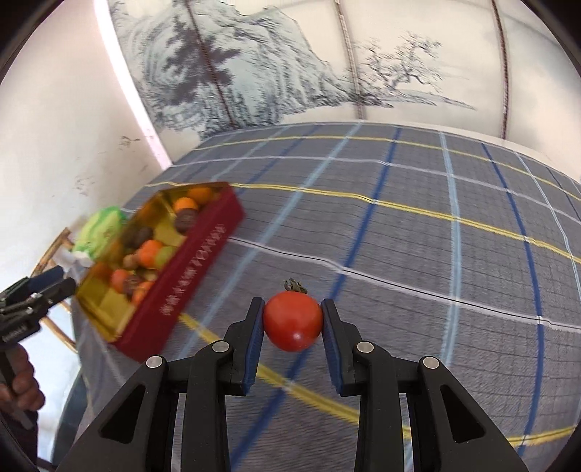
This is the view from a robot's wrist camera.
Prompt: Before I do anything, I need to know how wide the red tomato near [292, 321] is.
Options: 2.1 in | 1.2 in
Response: 1.2 in

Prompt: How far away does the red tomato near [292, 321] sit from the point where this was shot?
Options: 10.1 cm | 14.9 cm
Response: 10.1 cm

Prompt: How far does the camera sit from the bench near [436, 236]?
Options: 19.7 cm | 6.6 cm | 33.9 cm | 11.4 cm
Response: 19.7 cm

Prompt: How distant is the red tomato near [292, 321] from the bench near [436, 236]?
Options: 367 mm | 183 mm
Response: 183 mm

